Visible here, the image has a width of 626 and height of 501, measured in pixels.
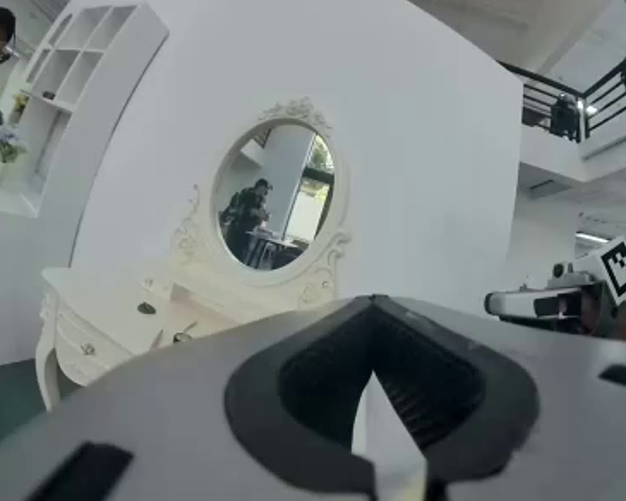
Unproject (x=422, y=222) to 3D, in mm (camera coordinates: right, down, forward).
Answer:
(391, -89, 874)

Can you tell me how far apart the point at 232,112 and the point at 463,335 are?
3.765 ft

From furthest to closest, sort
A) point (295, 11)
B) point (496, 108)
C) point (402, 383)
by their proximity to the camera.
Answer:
point (295, 11)
point (496, 108)
point (402, 383)

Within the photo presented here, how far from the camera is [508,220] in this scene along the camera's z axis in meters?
0.813

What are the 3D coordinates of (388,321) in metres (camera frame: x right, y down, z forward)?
(0.029, 0.029, 0.102)

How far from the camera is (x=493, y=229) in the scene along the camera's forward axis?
82.8cm

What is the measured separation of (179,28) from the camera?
41.21 inches

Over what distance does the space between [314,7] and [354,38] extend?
0.996 ft

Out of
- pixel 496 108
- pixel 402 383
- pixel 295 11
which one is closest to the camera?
pixel 402 383

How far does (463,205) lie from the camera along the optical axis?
0.841 m

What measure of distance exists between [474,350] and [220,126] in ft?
3.768

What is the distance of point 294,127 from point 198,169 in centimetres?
41.9

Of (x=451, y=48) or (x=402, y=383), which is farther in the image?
(x=451, y=48)

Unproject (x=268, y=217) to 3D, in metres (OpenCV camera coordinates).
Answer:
(-0.169, -0.121, 0.983)

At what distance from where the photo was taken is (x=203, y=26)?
1.015m

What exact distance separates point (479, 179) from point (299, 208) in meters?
0.698

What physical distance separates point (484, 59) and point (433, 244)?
88.7 centimetres

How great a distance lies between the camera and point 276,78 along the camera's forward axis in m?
0.943

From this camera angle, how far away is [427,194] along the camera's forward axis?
863 mm

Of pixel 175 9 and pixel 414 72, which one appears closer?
pixel 414 72

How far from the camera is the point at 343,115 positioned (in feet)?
2.962

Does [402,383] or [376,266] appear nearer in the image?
[402,383]

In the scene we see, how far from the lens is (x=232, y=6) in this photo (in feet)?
3.226
